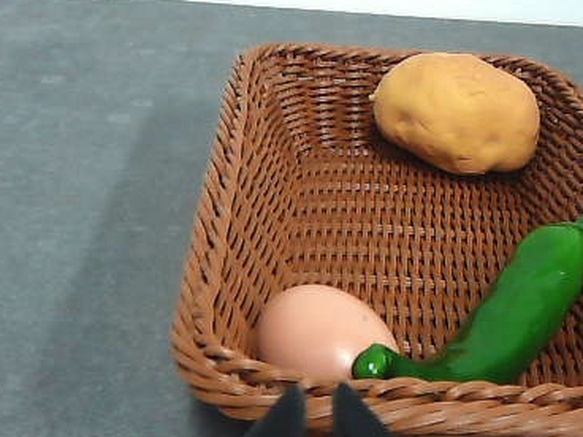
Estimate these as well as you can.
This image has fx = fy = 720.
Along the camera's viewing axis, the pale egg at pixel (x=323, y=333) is 0.240 m out.
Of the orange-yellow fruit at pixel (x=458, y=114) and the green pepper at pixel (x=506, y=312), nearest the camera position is the green pepper.
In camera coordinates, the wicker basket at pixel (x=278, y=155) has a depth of 0.392 m.
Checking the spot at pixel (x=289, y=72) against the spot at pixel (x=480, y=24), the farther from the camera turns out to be the spot at pixel (x=480, y=24).
